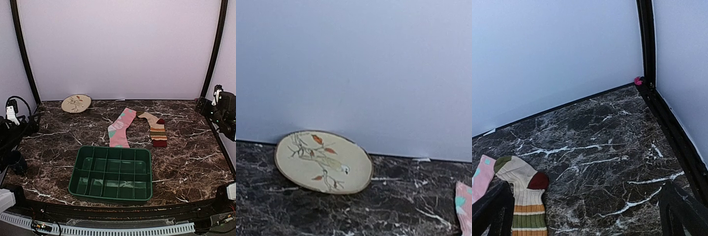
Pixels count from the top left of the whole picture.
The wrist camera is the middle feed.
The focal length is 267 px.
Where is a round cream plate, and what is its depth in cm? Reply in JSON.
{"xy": [323, 161], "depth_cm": 53.7}
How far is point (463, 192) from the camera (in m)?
0.541
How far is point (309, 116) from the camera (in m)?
0.574
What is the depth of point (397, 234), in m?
0.421
